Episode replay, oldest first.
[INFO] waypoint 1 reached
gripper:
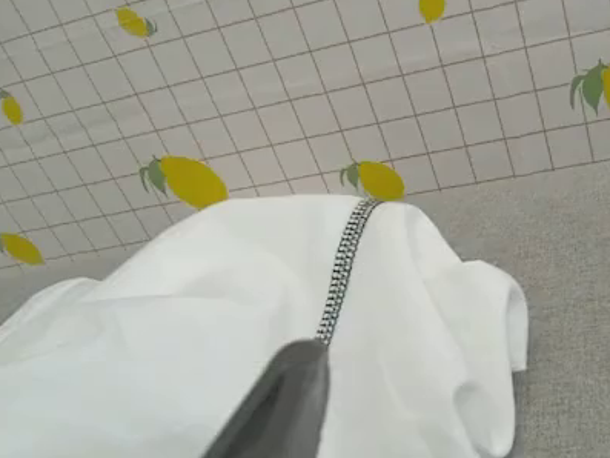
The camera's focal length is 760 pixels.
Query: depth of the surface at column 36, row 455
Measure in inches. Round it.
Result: 8 in.
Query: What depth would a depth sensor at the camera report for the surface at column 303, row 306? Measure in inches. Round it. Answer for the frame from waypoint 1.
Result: 11 in.
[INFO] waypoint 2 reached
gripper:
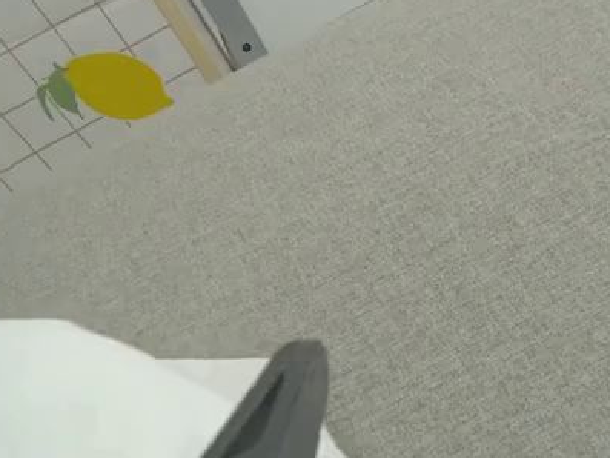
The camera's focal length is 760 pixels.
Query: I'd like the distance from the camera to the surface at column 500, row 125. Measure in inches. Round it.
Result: 10 in.
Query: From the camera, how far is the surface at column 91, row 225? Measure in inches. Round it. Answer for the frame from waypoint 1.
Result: 46 in.
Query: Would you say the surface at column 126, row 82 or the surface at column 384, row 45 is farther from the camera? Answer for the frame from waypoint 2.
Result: The surface at column 126, row 82.
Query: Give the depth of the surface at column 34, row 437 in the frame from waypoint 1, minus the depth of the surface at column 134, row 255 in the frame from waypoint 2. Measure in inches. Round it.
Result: -3 in.
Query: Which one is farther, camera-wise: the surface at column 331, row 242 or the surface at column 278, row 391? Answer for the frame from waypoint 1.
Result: The surface at column 331, row 242.
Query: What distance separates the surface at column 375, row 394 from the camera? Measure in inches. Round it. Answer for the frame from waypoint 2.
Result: 8 in.
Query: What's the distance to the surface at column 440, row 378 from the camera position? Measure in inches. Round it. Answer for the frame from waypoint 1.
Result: 8 in.
